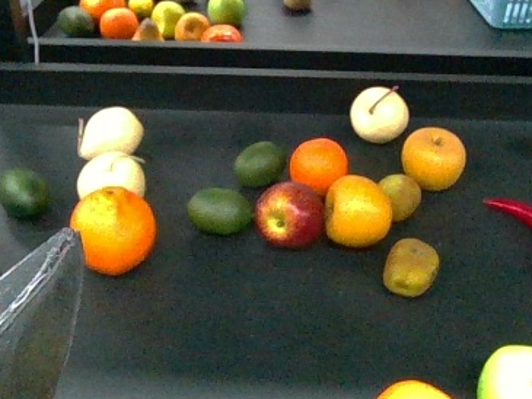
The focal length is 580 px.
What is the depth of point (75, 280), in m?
0.10
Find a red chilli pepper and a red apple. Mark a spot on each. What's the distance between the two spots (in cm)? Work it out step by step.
Red chilli pepper: pixel (526, 219), depth: about 74.5 cm
Red apple: pixel (290, 213), depth: about 67.7 cm
Offset across the image: about 30.8 cm
Depth offset = 74.5 - 67.7 = 6.8 cm
Distance = sqrt(offset across the image^2 + depth offset^2) = sqrt(30.8^2 + 6.8^2) = 31.5 cm
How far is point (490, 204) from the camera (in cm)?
77.9
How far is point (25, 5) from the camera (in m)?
1.23
